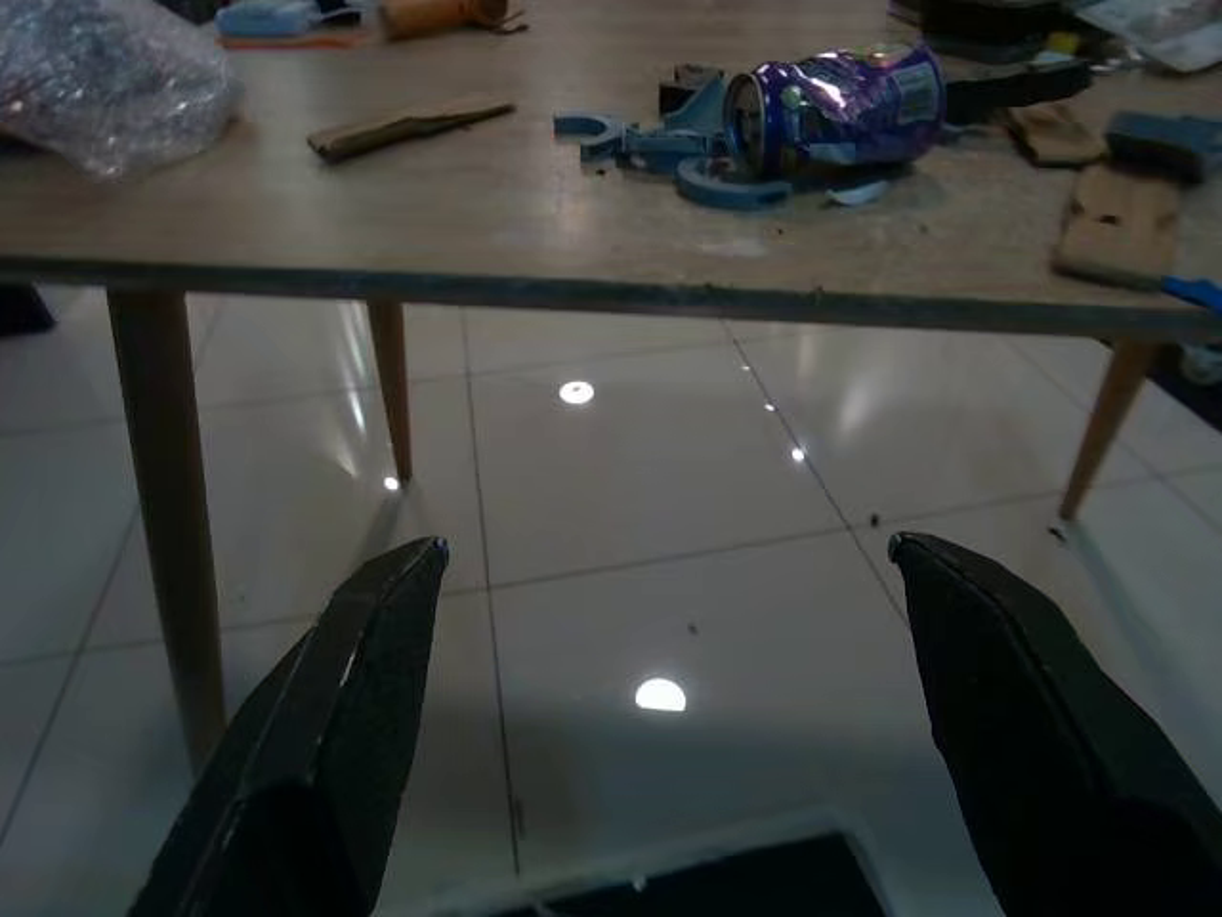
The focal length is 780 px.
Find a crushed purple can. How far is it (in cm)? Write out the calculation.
Location: (867, 106)
Edges: (726, 122), (944, 97)
Size in the image = √((944 − 726)² + (122 − 97)²) = 219 px
Real size ≈ 11.5 cm
Depth = focal length × real size ÷ size in the image = 780 × 11.5 ÷ 219 = 41.0 cm
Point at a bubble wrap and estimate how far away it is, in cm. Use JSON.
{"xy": [111, 85], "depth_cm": 47.1}
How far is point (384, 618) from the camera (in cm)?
8.6
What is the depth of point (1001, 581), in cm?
8.9
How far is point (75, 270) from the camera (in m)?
0.413
